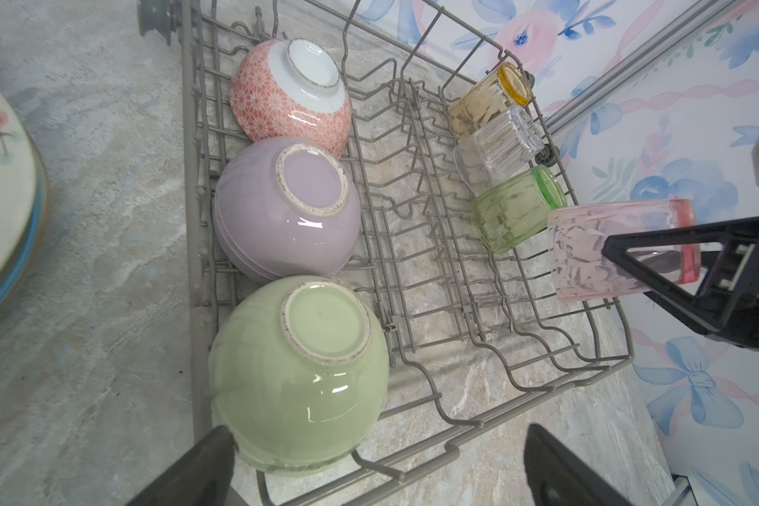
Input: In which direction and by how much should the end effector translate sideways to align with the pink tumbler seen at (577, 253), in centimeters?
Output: 17.4cm right.
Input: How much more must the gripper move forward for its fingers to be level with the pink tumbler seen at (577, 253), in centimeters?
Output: I'd say 17.1cm.
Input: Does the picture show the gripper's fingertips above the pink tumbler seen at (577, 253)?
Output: No.
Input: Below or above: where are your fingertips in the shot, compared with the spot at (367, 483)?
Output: The fingertips appear above the spot at (367, 483) in the shot.
